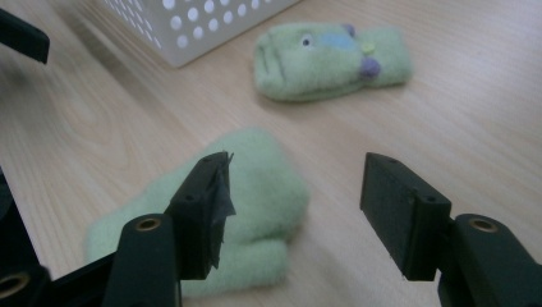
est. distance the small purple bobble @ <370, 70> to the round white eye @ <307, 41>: 0.050 metres
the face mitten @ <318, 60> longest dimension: 0.111 metres
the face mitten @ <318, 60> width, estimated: 0.055 metres
